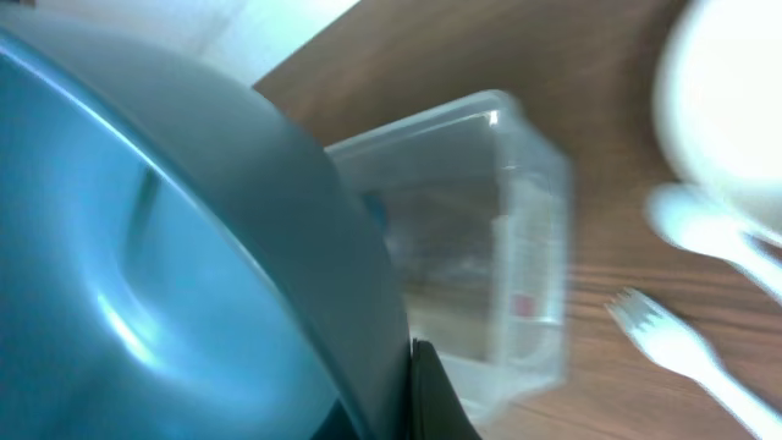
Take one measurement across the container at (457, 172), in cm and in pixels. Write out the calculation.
True span: about 20.4 cm
Opposite edges: (426, 111), (552, 386)
Span in pixels = sqrt((552 - 426)^2 + (386 - 111)^2) = 302 px
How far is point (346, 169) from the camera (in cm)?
41.1
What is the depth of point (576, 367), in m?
0.26
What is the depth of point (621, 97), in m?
0.28
